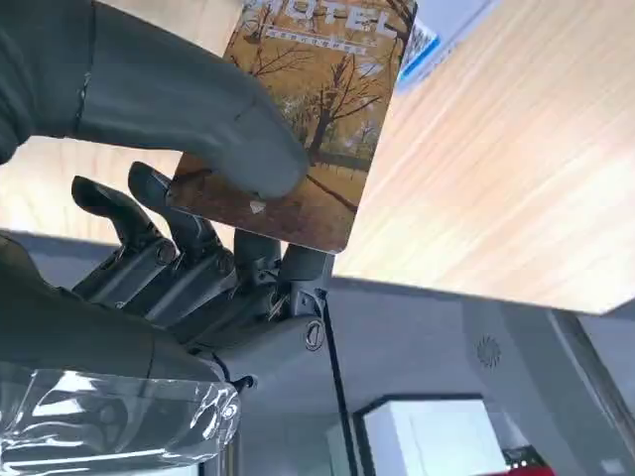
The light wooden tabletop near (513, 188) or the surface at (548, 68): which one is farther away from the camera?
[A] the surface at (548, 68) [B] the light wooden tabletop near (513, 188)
B
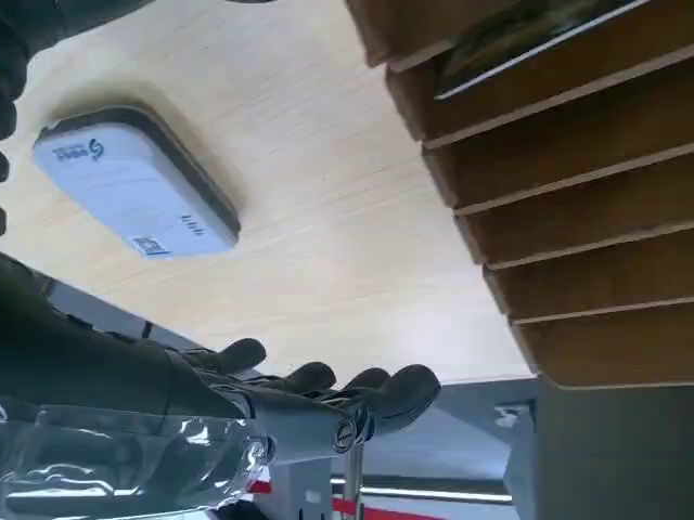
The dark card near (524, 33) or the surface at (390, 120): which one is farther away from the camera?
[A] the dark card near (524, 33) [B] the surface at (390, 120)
B
